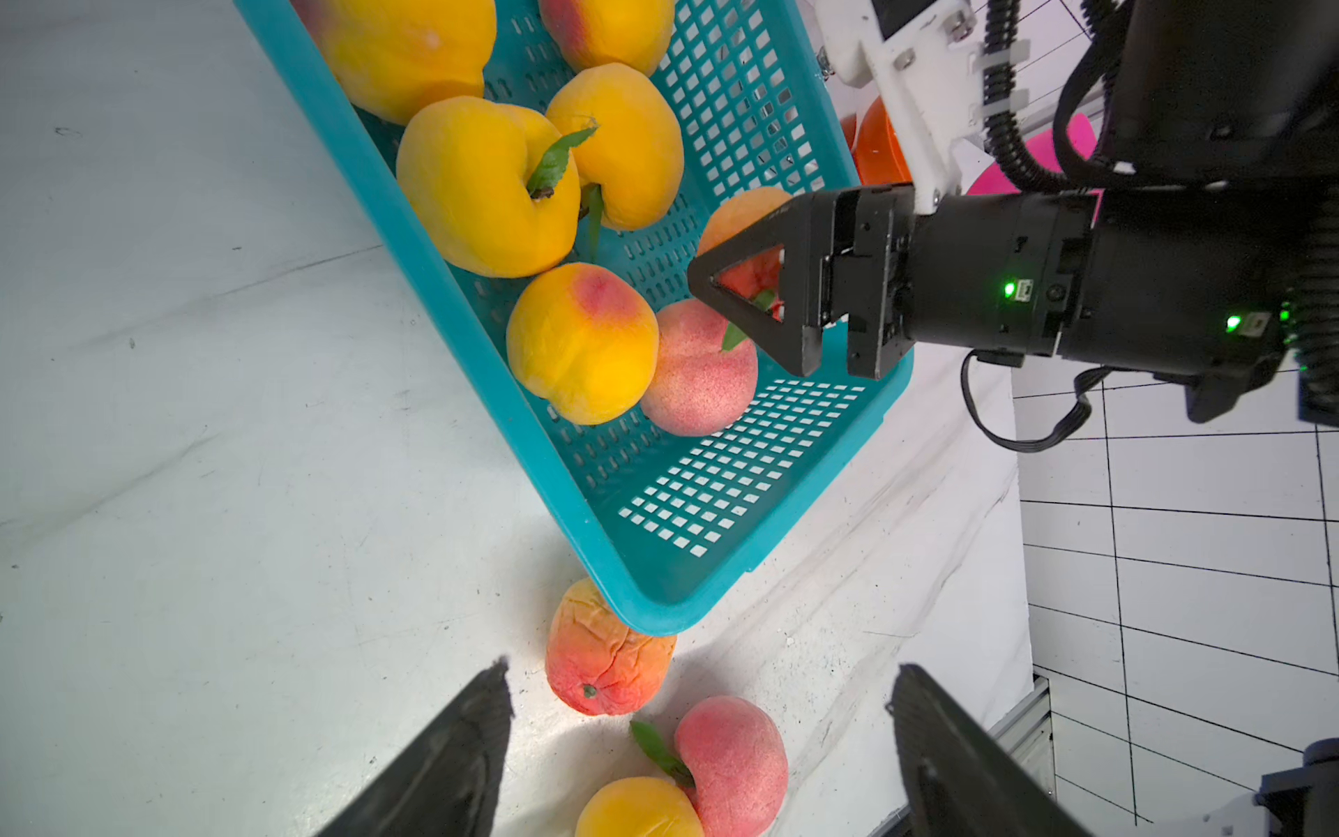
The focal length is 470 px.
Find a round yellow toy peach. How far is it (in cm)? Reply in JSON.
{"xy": [583, 338], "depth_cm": 22.2}
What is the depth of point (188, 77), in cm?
20.2
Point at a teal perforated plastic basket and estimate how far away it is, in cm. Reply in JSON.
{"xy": [671, 513], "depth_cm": 26.0}
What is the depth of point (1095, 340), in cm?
15.7
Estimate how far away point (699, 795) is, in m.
0.28
